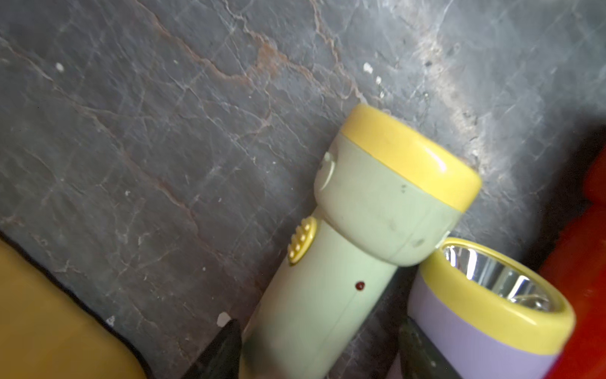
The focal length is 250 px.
[INFO] camera range to the surface at (513, 347): 70 mm.
[INFO] the surface at (371, 355) observed depth: 127 mm.
[INFO] the surface at (591, 40) depth (from camera): 87 mm.
[INFO] estimated depth of the surface at (425, 32): 93 mm.
[INFO] the surface at (526, 85) or the surface at (353, 193) farther away: The surface at (526, 85).
[INFO] sensor-to-surface at (110, 210) distance: 123 mm.
